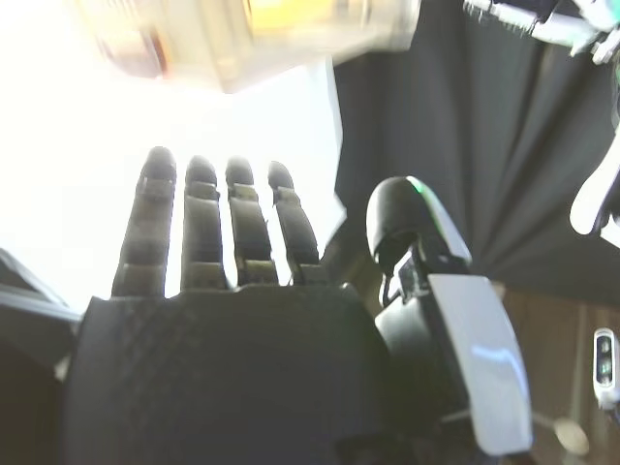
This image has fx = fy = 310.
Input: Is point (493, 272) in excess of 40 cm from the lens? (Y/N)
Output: Y
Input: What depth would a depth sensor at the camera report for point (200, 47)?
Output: 15.6 cm
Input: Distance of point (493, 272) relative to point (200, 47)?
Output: 94.9 cm
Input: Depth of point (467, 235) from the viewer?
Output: 84.7 cm
